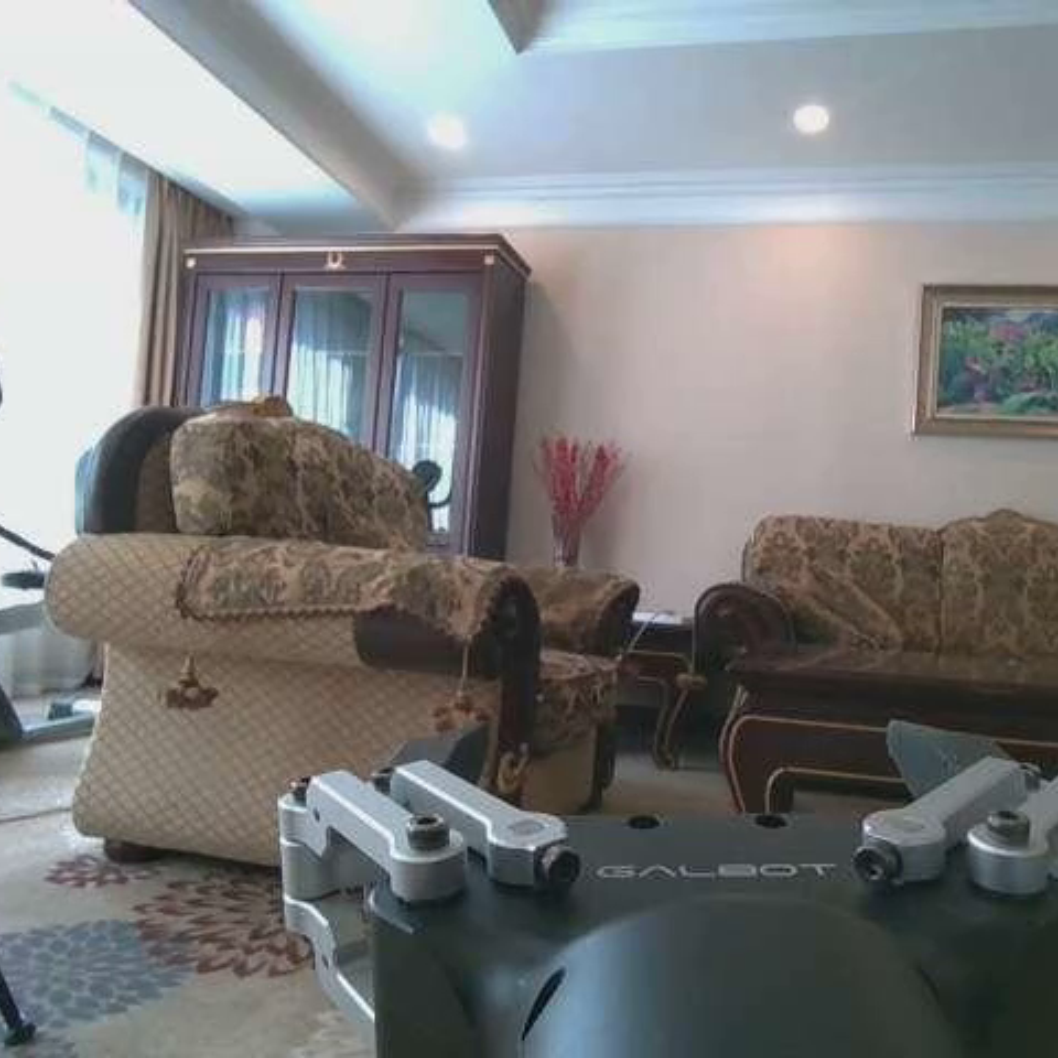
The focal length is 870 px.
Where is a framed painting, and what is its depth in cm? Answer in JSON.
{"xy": [1015, 360], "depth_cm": 357.8}
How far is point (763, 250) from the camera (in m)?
3.828
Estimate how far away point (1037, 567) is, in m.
3.248
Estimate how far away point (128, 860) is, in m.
1.743
